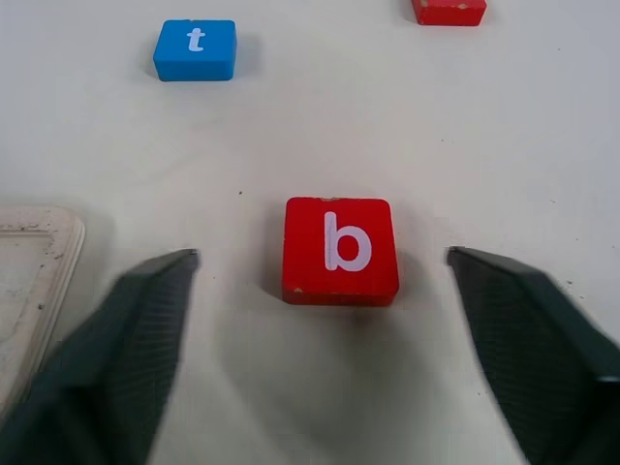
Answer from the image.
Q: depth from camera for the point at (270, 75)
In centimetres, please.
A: Depth: 15.8 centimetres.
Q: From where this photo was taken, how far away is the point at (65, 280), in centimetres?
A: Its depth is about 10.5 centimetres.
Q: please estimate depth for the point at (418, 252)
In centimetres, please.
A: Depth: 11.6 centimetres.
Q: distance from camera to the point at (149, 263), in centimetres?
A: Roughly 9.2 centimetres.
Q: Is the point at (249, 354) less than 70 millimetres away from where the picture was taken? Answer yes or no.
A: no
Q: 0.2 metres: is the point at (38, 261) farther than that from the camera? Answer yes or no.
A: no
